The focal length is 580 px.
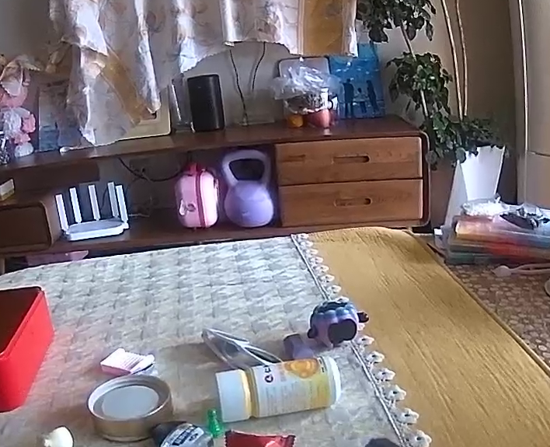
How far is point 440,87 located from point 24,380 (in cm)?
179.7

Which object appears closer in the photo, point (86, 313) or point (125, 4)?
point (86, 313)

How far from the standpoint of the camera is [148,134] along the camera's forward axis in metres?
2.126

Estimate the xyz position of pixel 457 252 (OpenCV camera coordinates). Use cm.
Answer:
(26.1, 3.5, 80.0)

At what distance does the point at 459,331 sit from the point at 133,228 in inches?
65.36

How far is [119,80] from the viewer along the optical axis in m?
2.042

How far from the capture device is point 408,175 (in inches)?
75.72

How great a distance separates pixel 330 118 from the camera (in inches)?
78.95

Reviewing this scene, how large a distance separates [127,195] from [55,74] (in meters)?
0.561

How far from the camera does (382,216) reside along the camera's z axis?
6.444ft

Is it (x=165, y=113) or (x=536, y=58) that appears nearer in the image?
(x=536, y=58)

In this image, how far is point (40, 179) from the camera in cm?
205.3

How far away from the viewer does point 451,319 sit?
63.9 cm

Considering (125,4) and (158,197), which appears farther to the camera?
(158,197)

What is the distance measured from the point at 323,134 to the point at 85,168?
0.881m

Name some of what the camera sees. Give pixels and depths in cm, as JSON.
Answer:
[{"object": "yellow runner", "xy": [444, 336], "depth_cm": 60.1}, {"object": "round tin lid", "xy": [130, 406], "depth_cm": 47.8}, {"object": "white-and-yellow bottle", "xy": [279, 387], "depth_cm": 46.7}, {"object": "pink card", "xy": [127, 361], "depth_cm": 57.5}, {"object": "garlic clove", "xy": [57, 441], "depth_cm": 42.8}]

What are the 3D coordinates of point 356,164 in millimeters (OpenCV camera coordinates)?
(272, -198, 1915)

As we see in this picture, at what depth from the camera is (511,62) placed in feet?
6.442
